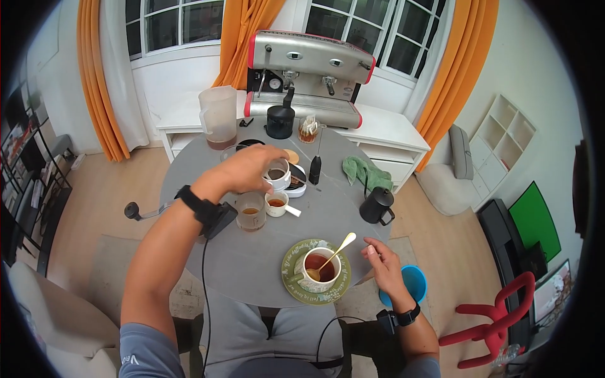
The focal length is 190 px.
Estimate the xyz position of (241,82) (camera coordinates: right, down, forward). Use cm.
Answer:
(-34.3, -72.8, 115.8)

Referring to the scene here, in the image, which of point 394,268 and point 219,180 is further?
point 394,268

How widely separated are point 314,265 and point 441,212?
68.81 inches

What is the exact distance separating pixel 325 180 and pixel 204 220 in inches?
17.56

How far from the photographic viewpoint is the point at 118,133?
3.755 ft

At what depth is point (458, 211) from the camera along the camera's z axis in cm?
144.2

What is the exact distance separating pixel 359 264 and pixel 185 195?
427 mm

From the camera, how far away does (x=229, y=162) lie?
306mm

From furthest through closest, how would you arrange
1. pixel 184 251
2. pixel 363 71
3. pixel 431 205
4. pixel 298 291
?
pixel 431 205 > pixel 363 71 > pixel 298 291 > pixel 184 251

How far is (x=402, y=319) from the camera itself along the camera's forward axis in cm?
30.1

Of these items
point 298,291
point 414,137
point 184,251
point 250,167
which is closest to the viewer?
point 184,251

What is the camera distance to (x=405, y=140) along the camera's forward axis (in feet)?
3.764

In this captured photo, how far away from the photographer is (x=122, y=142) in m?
1.196

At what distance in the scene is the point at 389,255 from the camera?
1.164ft

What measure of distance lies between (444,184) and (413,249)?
75.0 cm

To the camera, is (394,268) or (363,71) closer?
(394,268)

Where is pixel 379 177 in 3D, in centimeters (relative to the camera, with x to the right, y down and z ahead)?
(31.6, -4.1, 65.1)

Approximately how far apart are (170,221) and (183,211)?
2.7 cm

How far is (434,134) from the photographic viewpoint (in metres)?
1.349

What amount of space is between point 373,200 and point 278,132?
43.3 centimetres

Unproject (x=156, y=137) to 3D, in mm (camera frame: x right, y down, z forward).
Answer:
(-1213, -463, 1393)

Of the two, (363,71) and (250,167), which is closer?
(250,167)

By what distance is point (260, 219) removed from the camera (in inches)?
18.39
